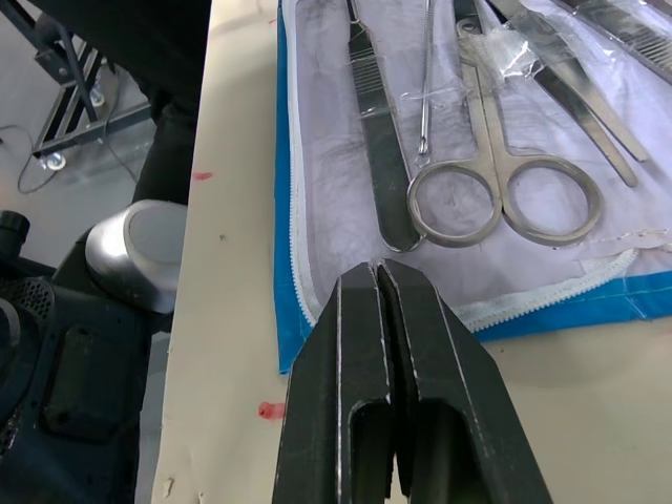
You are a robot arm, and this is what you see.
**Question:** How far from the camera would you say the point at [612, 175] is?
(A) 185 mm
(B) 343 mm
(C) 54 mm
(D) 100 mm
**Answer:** D

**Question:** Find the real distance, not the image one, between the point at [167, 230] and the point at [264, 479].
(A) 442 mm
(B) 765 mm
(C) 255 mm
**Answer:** C

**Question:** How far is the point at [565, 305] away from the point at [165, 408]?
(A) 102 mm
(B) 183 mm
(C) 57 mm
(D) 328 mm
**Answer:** A

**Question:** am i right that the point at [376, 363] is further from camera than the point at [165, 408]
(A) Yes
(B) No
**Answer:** B

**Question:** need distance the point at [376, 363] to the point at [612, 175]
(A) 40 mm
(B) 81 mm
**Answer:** B

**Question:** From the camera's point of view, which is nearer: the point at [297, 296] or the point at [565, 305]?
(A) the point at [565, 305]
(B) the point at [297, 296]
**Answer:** A

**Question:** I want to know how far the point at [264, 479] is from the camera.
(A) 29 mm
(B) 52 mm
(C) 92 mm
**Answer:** C

